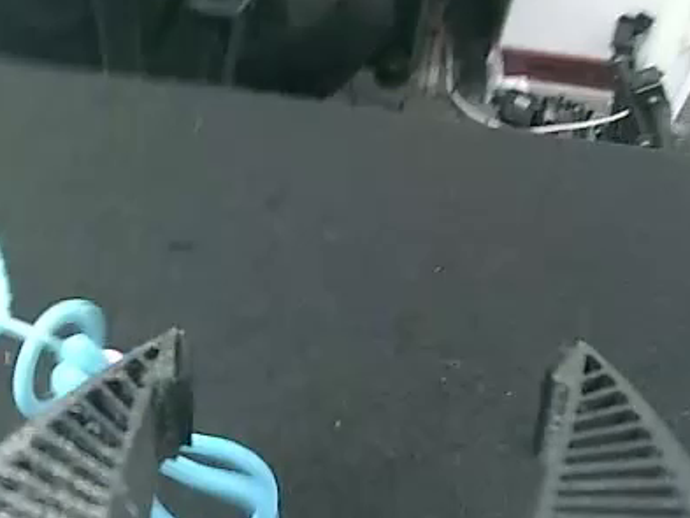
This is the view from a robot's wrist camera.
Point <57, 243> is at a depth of 33.5 centimeters.
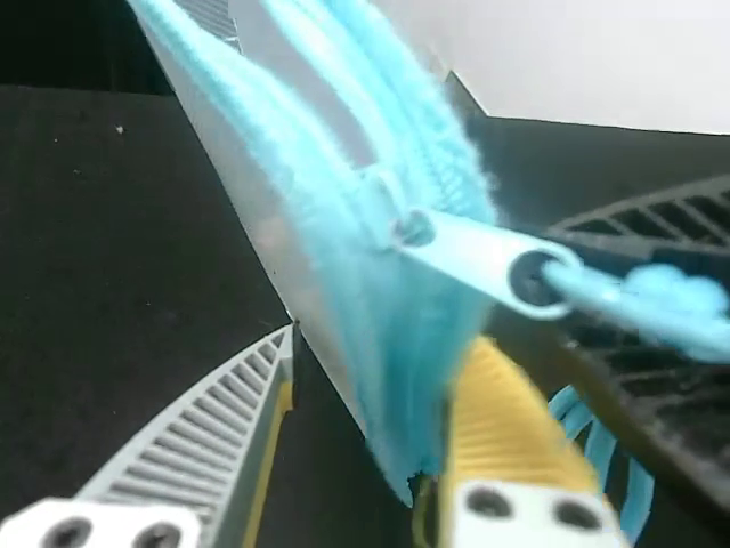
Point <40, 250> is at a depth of 31.4 centimeters.
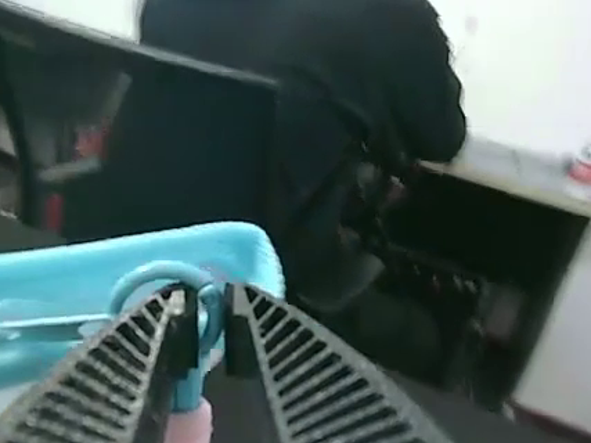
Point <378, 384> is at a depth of 10.1 centimeters.
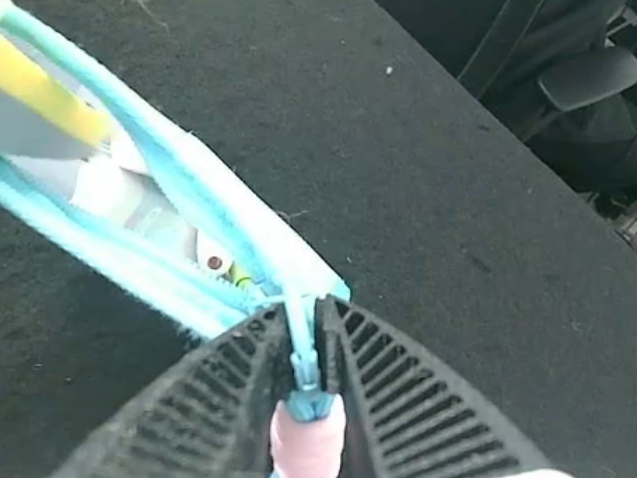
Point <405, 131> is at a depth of 41.9 centimeters.
